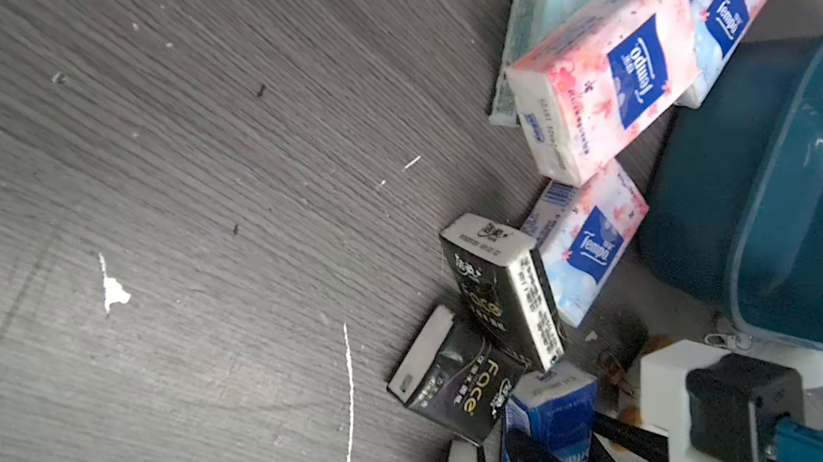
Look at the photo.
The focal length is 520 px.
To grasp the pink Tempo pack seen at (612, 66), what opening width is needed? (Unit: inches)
2.1in
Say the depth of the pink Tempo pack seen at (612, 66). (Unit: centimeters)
19.1cm
